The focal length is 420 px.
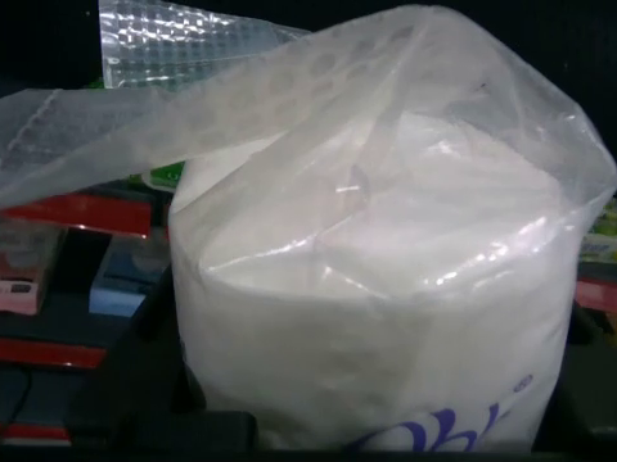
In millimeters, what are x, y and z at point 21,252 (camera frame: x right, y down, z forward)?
(-502, 37, 725)

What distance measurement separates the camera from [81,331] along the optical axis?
0.70 metres

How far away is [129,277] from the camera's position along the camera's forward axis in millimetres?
736

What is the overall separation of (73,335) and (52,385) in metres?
0.38

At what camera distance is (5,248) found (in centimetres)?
72.6

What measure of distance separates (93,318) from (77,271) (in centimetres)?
9.9

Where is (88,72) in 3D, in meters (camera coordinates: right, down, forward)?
(-0.264, -0.191, 0.496)

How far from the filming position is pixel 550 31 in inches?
21.87

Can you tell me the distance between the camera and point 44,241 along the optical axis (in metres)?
0.75

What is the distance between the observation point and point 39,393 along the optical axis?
3.117 feet

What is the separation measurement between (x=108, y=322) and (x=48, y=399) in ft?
1.33

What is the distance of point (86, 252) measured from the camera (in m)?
0.78

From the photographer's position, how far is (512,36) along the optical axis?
560mm

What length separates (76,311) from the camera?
2.358 ft

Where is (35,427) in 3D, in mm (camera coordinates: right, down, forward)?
(-606, 439, 918)

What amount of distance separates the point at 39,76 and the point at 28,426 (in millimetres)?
819
